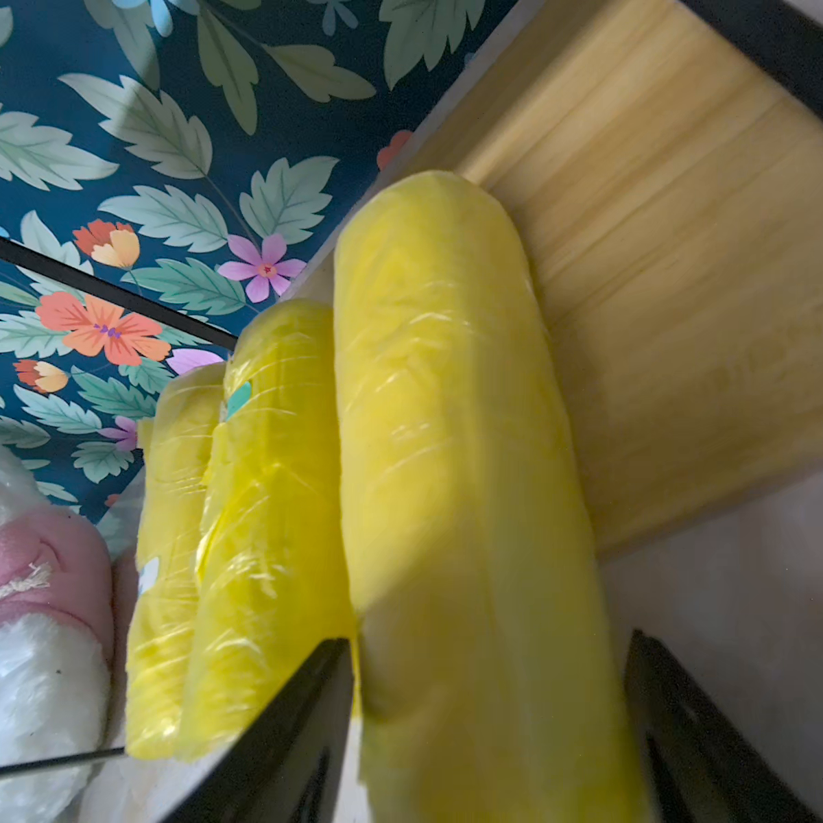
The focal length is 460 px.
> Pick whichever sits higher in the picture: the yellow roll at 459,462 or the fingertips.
The yellow roll at 459,462.
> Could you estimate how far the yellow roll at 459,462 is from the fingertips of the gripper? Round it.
About 4 cm.
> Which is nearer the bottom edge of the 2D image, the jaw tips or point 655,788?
Point 655,788.
